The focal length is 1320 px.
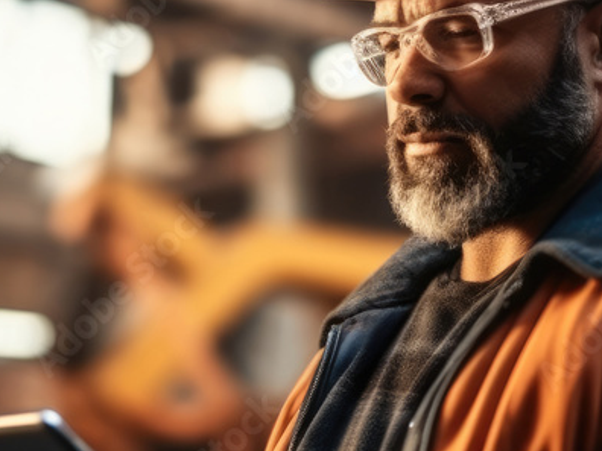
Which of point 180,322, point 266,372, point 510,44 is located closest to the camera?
point 510,44

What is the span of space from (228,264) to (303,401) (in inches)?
294

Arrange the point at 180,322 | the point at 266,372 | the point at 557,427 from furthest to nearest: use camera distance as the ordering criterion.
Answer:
the point at 266,372, the point at 180,322, the point at 557,427

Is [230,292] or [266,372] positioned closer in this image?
[230,292]

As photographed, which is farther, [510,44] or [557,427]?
[510,44]

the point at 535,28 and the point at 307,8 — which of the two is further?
the point at 307,8

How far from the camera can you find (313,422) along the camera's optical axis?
5.90 feet

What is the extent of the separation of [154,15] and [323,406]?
11.0 m

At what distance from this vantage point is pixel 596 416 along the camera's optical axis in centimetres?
134

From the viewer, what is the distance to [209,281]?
9219 mm

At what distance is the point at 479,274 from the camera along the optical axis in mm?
1830

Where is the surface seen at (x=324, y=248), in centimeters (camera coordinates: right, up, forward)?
(17, -16, 950)

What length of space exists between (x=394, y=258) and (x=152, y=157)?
11.2 m

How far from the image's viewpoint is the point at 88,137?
12944 mm

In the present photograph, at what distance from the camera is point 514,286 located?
4.98ft

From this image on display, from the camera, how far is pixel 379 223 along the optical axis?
14.0 meters

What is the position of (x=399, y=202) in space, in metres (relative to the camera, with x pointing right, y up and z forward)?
(0.14, 0.03, 1.83)

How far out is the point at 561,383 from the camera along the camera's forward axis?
4.50ft

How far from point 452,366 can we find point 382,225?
40.8ft

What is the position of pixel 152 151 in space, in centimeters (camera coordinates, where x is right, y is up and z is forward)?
(-146, 73, 1301)

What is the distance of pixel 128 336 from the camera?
9.26m

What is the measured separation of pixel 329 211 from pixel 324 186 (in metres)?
0.33

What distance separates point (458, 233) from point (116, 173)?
7542 millimetres
